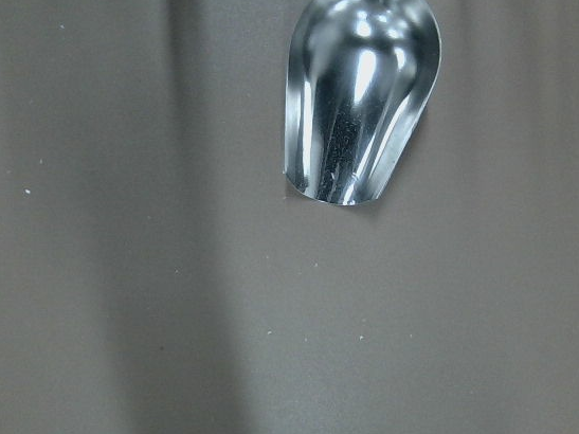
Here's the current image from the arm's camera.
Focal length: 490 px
Estimate, in the real 3D scene, the distance from the metal scoop at <361, 86> to the spot at <182, 234>.

approximately 161 mm

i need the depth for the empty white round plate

not found

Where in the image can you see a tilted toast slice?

not visible

